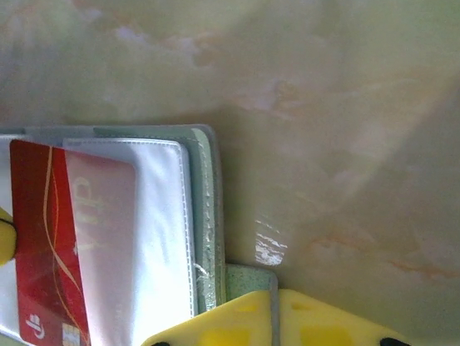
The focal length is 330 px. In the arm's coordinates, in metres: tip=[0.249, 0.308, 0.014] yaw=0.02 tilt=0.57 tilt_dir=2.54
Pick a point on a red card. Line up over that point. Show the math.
Red card: at (46, 173)
Spot straight below the gripper: (277, 302)
Offset right in the picture ≈ -0.081 m
Offset up in the picture ≈ 0.038 m
Picture right, in the arm's axes = (cos(yaw), sin(yaw)) = (cos(0.02), sin(0.02)) = (1.000, 0.020)
Picture up, in the arm's axes = (-sin(yaw), cos(yaw)) = (-0.020, 1.000)
Move = offset right · picture right + offset up · picture up = -0.081 · (1.000, 0.020) + 0.038 · (-0.020, 1.000) = (-0.082, 0.036) m
New position = tip + move = (0.249, 0.308) + (-0.082, 0.036) = (0.167, 0.344) m
Length of the move = √((-0.082)² + 0.036²) = 0.090 m
Lined up before moving (within 0.02 m)? 0.090 ≥ 0.02, so no
